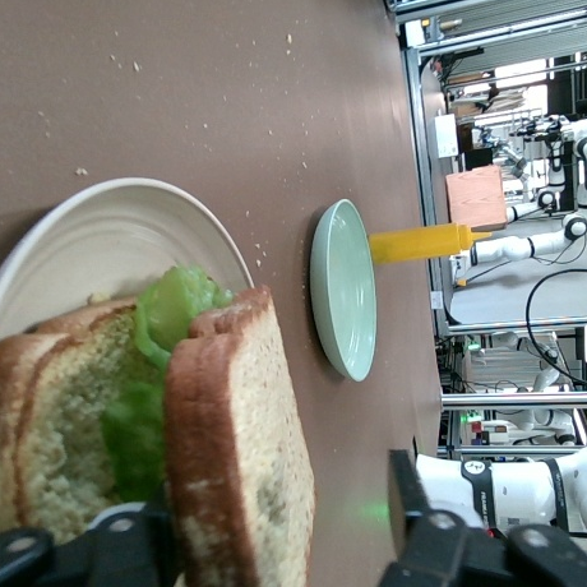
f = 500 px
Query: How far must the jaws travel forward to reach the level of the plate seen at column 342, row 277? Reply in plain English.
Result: To be level with the plate seen at column 342, row 277, the gripper must still advance 0.415 metres.
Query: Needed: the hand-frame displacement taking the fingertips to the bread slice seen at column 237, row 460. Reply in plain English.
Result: In gripper coordinates, the offset from the fingertips to the bread slice seen at column 237, row 460 is 0.010 metres to the left, 0.027 metres up and 0.049 metres back.
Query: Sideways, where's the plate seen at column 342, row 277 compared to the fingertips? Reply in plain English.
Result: To line the gripper up with the plate seen at column 342, row 277, it needs to move 0.026 metres to the right.
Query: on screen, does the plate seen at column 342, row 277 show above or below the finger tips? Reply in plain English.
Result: In the frame, the plate seen at column 342, row 277 is above the finger tips.
